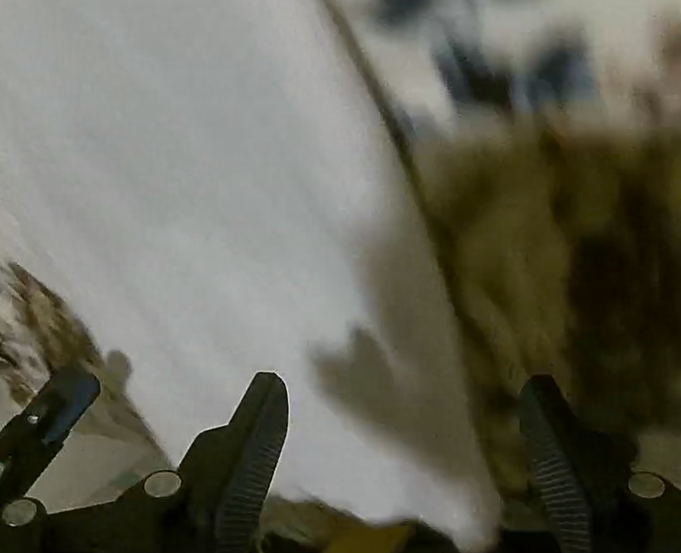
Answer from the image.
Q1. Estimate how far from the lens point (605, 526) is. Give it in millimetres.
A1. 73

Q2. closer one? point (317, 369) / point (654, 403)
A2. point (654, 403)

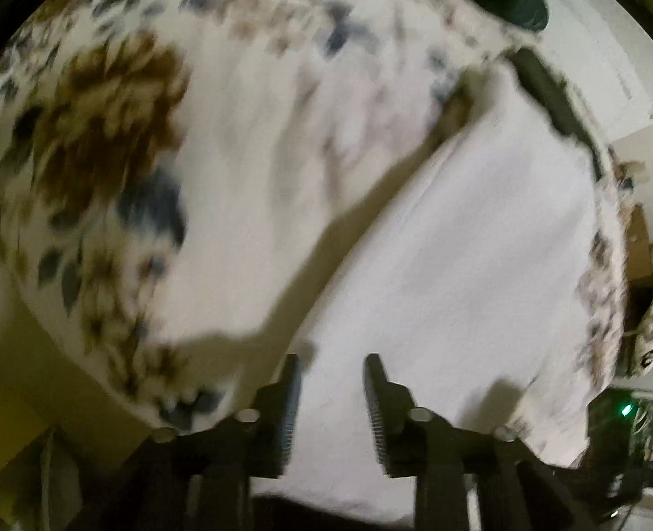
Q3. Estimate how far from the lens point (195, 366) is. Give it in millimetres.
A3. 160

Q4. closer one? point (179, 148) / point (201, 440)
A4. point (201, 440)

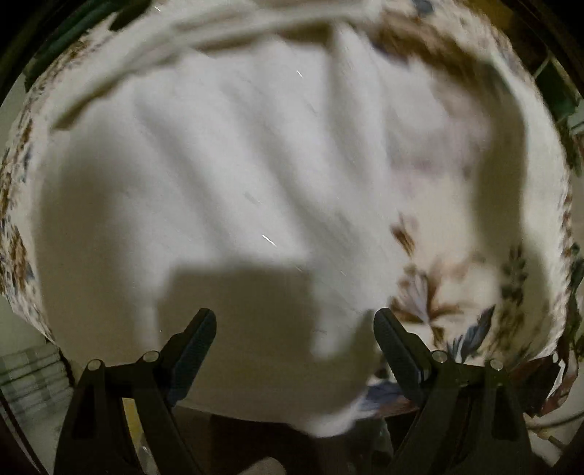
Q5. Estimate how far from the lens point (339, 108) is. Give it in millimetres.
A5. 138

